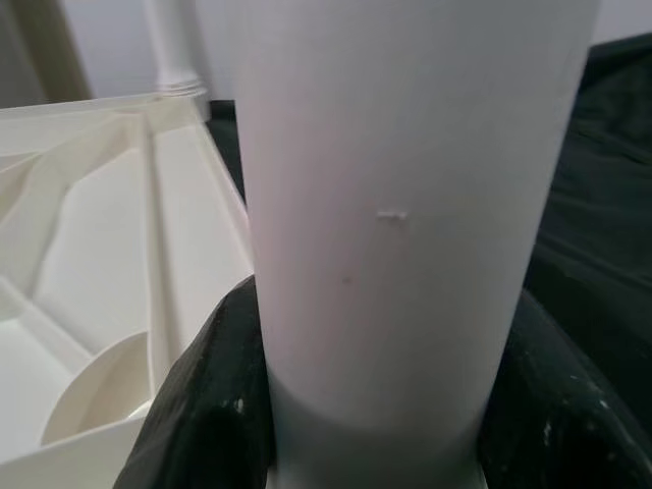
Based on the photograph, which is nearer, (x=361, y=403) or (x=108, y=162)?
(x=361, y=403)

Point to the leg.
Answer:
(406, 184)

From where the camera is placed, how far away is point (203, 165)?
0.861ft

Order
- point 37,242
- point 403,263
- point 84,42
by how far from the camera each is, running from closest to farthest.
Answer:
point 403,263, point 37,242, point 84,42

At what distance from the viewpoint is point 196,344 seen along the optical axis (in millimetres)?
66

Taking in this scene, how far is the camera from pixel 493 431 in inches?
2.39

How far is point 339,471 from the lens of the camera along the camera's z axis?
6.1 cm

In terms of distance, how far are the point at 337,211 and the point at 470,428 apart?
0.04m

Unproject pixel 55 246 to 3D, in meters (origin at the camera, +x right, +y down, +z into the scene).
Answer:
(-0.135, 0.003, 0.205)

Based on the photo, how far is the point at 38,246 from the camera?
8.08 inches

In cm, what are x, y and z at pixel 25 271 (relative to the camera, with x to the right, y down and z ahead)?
(-13.5, 1.4, 18.5)

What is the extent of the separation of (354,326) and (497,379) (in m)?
0.02

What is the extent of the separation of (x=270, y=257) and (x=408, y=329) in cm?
2.0

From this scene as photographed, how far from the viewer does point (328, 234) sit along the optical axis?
2.00 inches

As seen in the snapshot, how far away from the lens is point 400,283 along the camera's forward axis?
51 millimetres

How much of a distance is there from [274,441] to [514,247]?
4.7 cm

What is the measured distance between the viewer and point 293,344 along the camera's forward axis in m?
0.06

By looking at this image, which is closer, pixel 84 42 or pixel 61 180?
pixel 61 180
